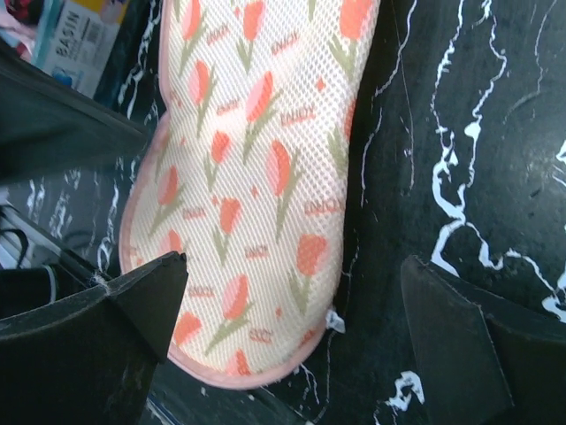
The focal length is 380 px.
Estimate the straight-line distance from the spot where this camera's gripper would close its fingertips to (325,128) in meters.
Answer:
0.07

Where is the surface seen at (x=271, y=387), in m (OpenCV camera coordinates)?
(-0.007, 0.111, 0.244)

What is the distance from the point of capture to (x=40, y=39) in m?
0.33

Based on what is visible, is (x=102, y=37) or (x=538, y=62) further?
(x=102, y=37)

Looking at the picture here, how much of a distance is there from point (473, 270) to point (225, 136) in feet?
0.53

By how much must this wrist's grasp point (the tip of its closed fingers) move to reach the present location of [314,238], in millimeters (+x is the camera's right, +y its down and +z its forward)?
(12, -6, 37)

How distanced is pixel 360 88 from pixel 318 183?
0.222ft

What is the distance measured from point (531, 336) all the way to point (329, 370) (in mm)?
166

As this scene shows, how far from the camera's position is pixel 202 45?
0.26 metres

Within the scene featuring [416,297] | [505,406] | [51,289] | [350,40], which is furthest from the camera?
[51,289]

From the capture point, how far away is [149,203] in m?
0.29

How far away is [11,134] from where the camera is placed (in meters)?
0.21

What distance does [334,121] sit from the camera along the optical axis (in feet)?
0.61

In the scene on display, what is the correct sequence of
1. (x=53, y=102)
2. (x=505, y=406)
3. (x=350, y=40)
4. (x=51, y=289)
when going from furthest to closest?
1. (x=51, y=289)
2. (x=53, y=102)
3. (x=350, y=40)
4. (x=505, y=406)

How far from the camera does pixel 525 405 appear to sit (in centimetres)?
6.2

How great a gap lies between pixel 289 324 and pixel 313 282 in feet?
0.08

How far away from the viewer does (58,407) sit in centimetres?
7.7

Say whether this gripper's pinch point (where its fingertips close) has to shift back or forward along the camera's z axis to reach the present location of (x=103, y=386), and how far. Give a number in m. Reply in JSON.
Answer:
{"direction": "back", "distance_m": 0.056}

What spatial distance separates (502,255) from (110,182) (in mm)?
377

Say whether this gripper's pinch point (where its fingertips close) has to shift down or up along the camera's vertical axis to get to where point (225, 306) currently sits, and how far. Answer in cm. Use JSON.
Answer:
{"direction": "down", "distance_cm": 3.8}

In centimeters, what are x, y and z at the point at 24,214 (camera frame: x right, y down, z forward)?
(-38.8, 0.4, 60.2)

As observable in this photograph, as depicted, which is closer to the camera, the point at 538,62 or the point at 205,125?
the point at 538,62

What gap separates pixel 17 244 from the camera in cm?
58.5

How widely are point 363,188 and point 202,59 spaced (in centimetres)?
14.4

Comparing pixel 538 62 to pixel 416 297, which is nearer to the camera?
pixel 416 297

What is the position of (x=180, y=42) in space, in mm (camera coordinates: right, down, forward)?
(-72, -121, 279)

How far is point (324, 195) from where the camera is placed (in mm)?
183
